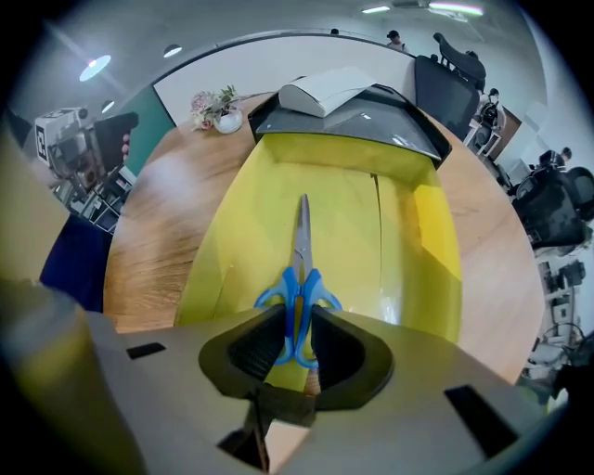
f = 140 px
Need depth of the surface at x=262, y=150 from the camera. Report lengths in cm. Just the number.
13.6
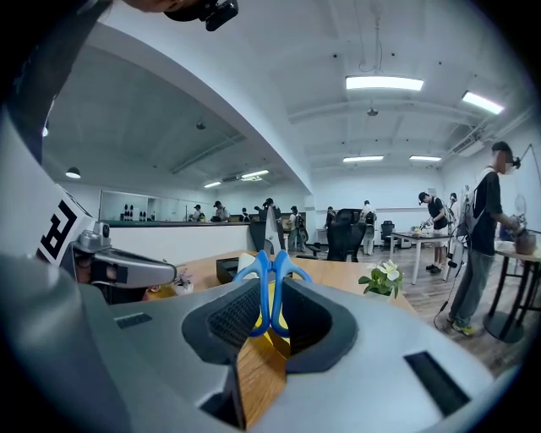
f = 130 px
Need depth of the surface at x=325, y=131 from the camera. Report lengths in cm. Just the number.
297.8
